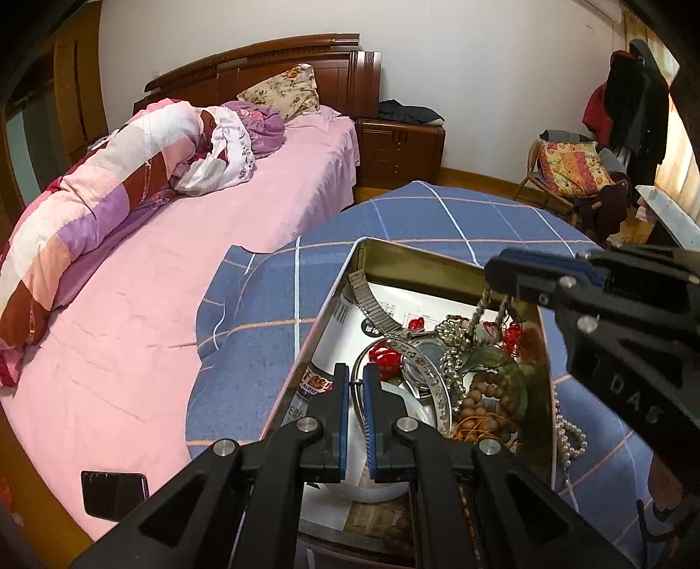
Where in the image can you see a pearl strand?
(569,433)

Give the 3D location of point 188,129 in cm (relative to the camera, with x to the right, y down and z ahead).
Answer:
(-51.8, -54.4, 60.0)

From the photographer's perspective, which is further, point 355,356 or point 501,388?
point 355,356

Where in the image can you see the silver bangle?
[431, 385]

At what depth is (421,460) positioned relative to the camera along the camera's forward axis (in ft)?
0.205

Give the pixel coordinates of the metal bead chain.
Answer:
(460, 346)

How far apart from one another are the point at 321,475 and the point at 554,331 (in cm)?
25.0

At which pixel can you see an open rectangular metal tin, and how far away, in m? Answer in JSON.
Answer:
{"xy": [431, 256], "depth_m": 0.197}

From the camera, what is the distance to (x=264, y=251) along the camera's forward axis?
499 millimetres

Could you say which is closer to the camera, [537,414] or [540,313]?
[537,414]

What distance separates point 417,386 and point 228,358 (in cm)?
13.1

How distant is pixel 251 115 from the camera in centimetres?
82.8

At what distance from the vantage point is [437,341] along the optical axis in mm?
170

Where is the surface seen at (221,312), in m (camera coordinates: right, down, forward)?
(-0.194, 0.015, 0.366)

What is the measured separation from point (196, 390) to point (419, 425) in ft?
0.612

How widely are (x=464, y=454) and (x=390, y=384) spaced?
3.54 inches

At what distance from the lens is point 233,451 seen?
0.063 meters

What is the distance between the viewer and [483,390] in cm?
14.1

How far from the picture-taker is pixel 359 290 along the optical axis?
0.703ft

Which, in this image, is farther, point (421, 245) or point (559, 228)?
point (559, 228)

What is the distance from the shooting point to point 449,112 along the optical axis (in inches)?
58.47

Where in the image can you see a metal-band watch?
(372, 307)
